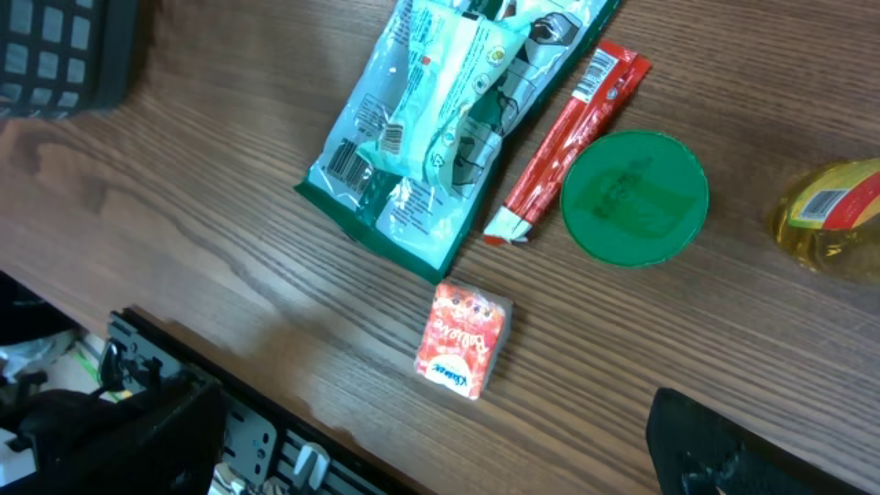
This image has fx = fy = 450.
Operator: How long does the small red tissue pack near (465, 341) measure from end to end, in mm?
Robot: It's 78 millimeters long.
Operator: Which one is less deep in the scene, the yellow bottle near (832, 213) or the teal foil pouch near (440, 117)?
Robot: Pretty sure it's the yellow bottle.
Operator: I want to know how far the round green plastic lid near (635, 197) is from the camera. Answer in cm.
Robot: The depth is 21.0 centimeters.
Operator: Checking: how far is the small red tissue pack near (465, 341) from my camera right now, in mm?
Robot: 316 millimeters.
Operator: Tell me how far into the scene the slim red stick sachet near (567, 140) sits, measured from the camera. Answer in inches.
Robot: Roughly 11.3 inches from the viewpoint.
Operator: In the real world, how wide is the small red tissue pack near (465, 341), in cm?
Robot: Just about 5.5 centimeters.
